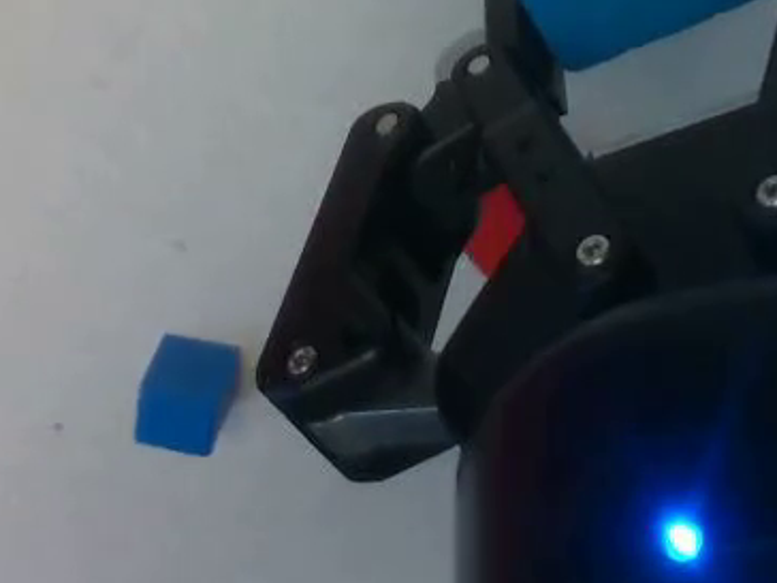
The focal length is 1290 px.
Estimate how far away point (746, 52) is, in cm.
39.9
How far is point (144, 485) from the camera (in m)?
0.53
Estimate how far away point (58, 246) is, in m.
0.47
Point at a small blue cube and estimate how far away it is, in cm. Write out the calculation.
Position in the image: (191, 379)
Opposite edges: (174, 448), (199, 340)
Apparent span = √((199 − 174)² + (448 − 340)²) = 111 px
Physical span ≈ 3.9 cm
Distance from the camera = focal length × physical span / apparent span = 1290 × 3.9 / 111 = 45.3 cm
